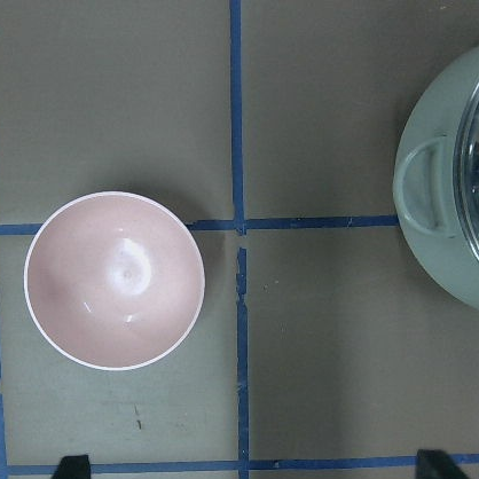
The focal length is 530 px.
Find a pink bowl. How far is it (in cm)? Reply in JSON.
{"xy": [115, 275], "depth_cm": 49.8}
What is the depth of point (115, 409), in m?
0.521
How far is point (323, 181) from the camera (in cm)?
49.8
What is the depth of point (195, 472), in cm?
52.8
